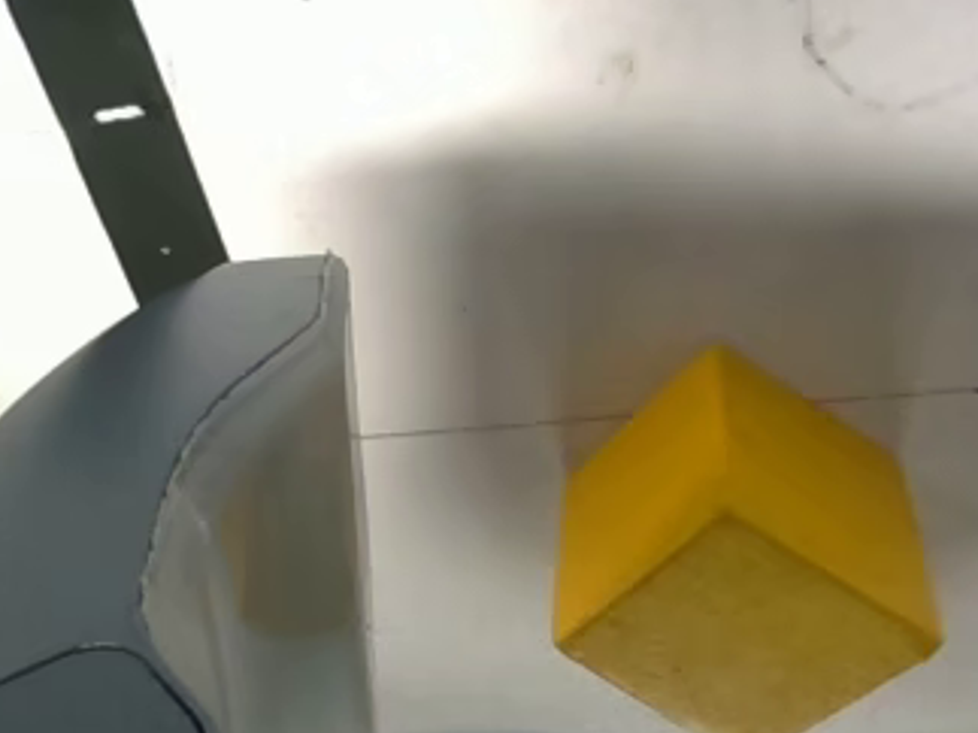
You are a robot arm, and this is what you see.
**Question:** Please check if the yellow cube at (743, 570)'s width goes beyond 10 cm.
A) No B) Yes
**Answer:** A

